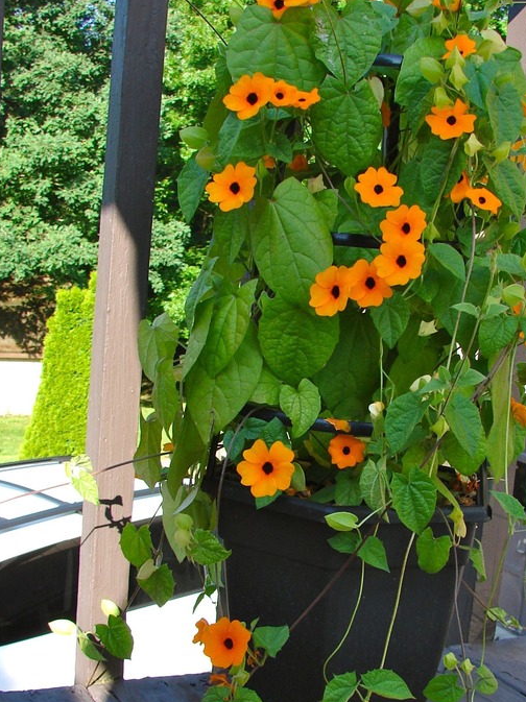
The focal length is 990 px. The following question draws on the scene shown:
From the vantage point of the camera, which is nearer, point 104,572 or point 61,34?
point 104,572

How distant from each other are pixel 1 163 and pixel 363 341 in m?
14.9

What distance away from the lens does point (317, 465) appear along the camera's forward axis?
1.14m

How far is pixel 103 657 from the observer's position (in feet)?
4.33

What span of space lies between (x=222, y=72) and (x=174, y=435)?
1.30ft

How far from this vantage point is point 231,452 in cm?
108

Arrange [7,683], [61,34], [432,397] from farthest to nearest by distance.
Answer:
[61,34] → [7,683] → [432,397]

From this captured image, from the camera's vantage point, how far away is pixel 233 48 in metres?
1.03

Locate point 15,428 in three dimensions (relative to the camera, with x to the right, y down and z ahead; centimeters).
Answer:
(-330, 104, 1340)

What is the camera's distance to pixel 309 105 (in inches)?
40.2

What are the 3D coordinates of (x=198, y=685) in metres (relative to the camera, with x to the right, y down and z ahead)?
(-0.09, 0.46, 1.34)

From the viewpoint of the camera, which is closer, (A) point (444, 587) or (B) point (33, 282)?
(A) point (444, 587)

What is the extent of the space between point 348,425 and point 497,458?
0.62ft

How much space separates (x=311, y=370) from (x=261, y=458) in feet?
0.36

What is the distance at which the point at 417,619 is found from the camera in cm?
110

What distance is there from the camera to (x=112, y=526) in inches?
51.8

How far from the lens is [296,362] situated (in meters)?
1.04

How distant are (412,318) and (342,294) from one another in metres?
0.13

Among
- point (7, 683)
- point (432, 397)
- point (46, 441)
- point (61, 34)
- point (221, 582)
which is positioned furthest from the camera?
point (61, 34)

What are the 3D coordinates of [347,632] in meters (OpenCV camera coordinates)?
(0.09, 0.31, 1.06)

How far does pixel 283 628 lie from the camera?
1001 mm

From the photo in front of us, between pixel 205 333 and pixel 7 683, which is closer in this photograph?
pixel 205 333

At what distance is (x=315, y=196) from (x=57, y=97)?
1499 centimetres
